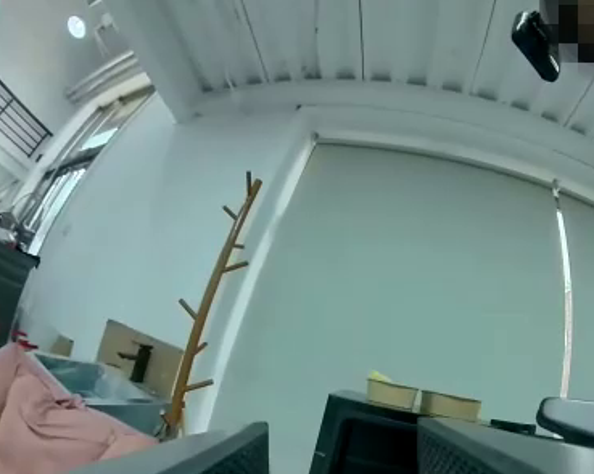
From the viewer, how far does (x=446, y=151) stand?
1419 mm

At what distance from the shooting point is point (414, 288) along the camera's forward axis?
1059 mm

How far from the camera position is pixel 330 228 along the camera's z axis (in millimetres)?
1350

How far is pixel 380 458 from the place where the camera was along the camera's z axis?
290 mm

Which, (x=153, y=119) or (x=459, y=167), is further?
(x=153, y=119)

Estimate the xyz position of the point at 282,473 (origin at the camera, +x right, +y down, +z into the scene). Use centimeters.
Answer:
(-12.0, 101.4, 75.6)

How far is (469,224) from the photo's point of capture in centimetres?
116.5

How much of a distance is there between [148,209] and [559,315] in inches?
99.60

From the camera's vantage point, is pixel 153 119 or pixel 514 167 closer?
pixel 514 167

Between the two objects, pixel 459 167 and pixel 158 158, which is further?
pixel 158 158

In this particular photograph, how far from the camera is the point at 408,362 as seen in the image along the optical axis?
891mm

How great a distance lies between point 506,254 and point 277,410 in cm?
143.6

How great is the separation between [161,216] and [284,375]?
3.948 feet

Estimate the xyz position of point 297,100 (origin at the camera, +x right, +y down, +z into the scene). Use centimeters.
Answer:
(-2.6, -98.3, 173.8)

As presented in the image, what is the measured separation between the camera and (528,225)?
1.068 m

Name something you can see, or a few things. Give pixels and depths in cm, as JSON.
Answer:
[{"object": "containers", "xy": [446, 405], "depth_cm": 32.1}]

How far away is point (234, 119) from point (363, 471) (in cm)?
213.9

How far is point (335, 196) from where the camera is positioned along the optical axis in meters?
1.463
